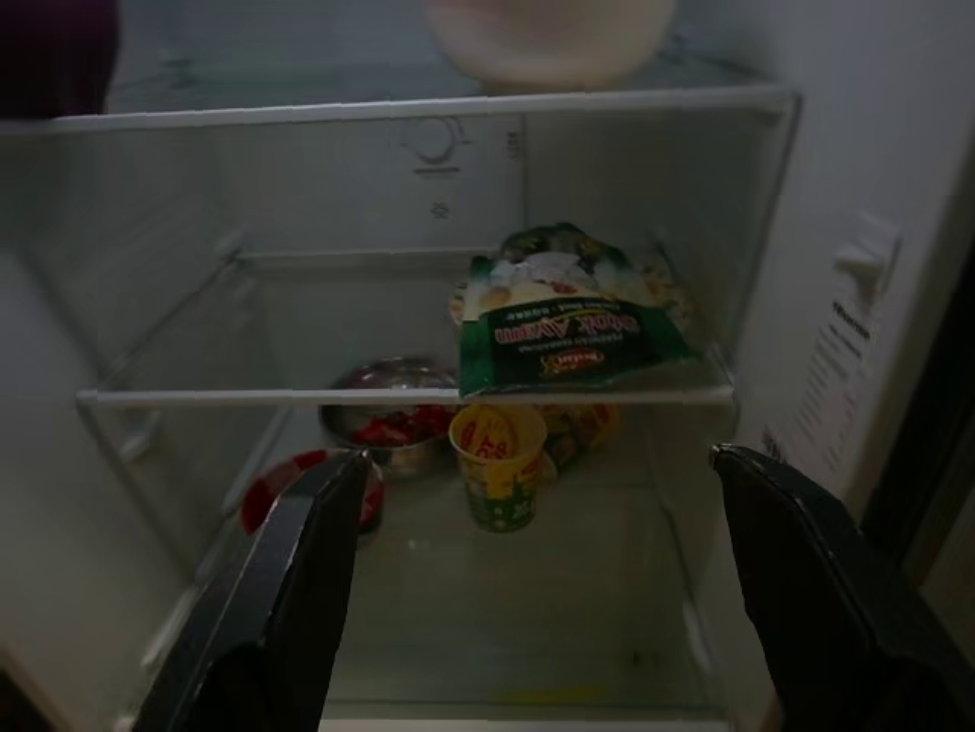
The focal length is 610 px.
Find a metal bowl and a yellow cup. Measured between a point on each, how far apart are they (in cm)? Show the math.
Metal bowl: pixel (421, 458), depth ≈ 60.6 cm
Yellow cup: pixel (498, 441), depth ≈ 58.1 cm
Offset across the image ≈ 7.9 cm
Depth offset = 60.6 − 58.1 = 2.5 cm
Total distance = √(offset across the image² + depth offset²) = √(7.9² + 2.5²) = 8.3 cm
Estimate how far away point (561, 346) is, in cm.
41.5
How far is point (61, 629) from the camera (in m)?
0.41
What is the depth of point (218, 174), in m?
0.60
